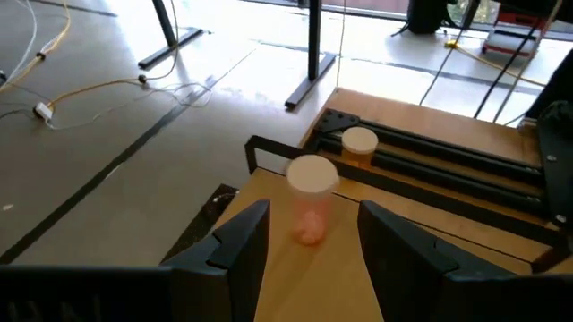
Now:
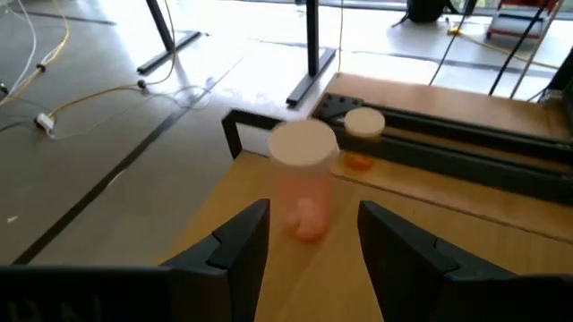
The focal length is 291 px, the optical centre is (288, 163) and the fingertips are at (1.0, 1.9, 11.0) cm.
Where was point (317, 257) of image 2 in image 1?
[317, 260]
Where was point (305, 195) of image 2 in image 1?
[310, 210]
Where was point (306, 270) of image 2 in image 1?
[308, 269]
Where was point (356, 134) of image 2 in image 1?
[352, 150]
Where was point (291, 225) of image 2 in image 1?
[296, 233]
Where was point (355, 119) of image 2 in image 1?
[352, 138]
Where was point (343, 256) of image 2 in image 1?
[338, 259]
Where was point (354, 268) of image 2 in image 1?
[351, 271]
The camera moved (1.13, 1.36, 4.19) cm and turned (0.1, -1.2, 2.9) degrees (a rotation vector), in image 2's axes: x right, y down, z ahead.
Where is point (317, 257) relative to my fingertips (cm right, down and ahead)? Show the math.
In image 1: (317, 260)
Lens distortion: small
With the camera's turn undone = (317, 260) rotated by (-0.1, 1.2, -2.9) degrees = (328, 259)
Shift in x = 328 - 317 = 11 px
Pixels from centre = 328 - 288 = 40 px
Depth = (focal length * move right - pixels from centre * move ahead) / shift = (291 * 1.13 - 40 * 4.19) / 11 = (328.83 - 167.6) / 11 = 161.23 / 11 = 14.7 cm
Right of the camera = (x - centre x) * depth / focal length = (317 - 288) * 14.7 / 291 = 1.5 cm
Down from the camera = (y - centre y) * depth / focal length = (257 - 163) * 14.7 / 291 = 4.7 cm
Offset = (right, down, depth) - fingertips = (1.5, 4.7, 14.7) - (1.0, 1.9, 11.0) = (0.5, 2.8, 3.7) cm
Between the fingers? no
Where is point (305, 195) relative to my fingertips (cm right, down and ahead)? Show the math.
In image 1: (310, 210)
Lens distortion: small
With the camera's turn undone = (310, 210) rotated by (-0.1, 1.2, -2.9) degrees = (319, 209)
Shift in x = 319 - 305 = 14 px
Pixels from centre = 319 - 288 = 31 px
Depth = (focal length * move right - pixels from centre * move ahead) / shift = (291 * 1.13 - 31 * 4.19) / 14 = (328.83 - 129.89) / 14 = 198.94 / 14 = 14.2 cm
Right of the camera = (x - centre x) * depth / focal length = (305 - 288) * 14.2 / 291 = 0.8 cm
Down from the camera = (y - centre y) * depth / focal length = (195 - 163) * 14.2 / 291 = 1.6 cm
Offset = (right, down, depth) - fingertips = (0.8, 1.6, 14.2) - (1.0, 1.9, 11.0) = (-0.2, -0.3, 3.2) cm
Between the fingers? no
